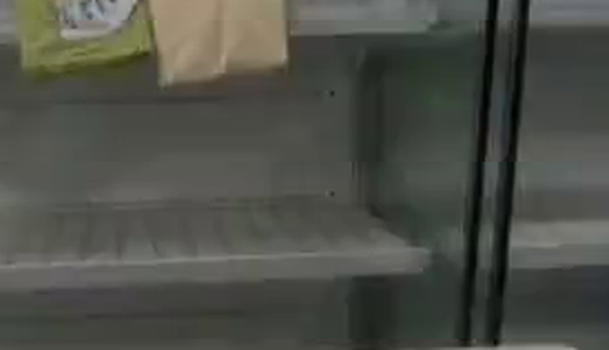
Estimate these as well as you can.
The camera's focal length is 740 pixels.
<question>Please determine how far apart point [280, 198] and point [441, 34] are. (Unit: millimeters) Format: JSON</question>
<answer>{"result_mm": 478}</answer>
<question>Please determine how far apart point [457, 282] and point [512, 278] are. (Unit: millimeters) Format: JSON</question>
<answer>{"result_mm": 516}</answer>
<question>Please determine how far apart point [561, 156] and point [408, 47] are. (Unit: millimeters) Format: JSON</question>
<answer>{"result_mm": 526}</answer>
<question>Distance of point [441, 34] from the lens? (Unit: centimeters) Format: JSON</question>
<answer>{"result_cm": 117.9}</answer>
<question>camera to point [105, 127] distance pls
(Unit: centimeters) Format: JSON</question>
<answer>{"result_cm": 141.2}</answer>
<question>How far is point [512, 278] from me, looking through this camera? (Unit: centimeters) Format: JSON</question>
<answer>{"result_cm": 159.3}</answer>
